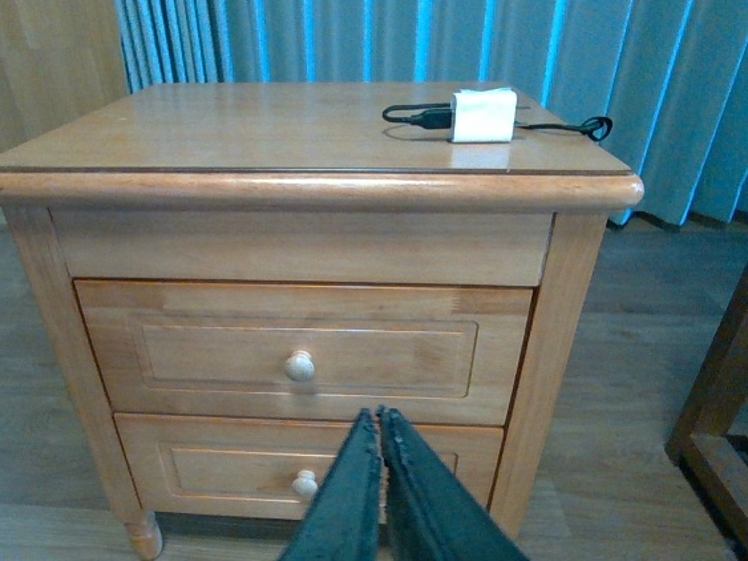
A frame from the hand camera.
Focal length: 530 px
Suppose the left side of the image were blacked out. Would the part of the drawer @ x=182, y=348 be hidden? Answer: yes
If you rotated this photo by 180 degrees, would the pale knob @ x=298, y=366 be the higher of the two, compared with the white charger block @ x=484, y=113? Answer: yes
If a push sent the white charger block @ x=484, y=113 sliding away from the pale knob, which direction would it head from the camera's viewpoint, right or left? Answer: right
From the camera's spot, on which side of the white charger block @ x=484, y=113 should I tell someone to look for the pale knob, left or right? Answer: left
Sorting by position in the frame with the lowest in the image listed first, which of the white charger block @ x=484, y=113 or the pale knob comes first? Answer: the pale knob
With only a small cloth at hand, which would be harder to cover completely, the white charger block @ x=484, y=113 or the drawer @ x=182, y=348? Answer: the drawer
